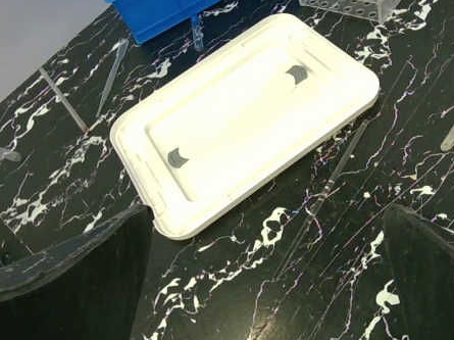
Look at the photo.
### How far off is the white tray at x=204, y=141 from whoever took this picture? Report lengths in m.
0.484 metres

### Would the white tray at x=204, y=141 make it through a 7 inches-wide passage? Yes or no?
No

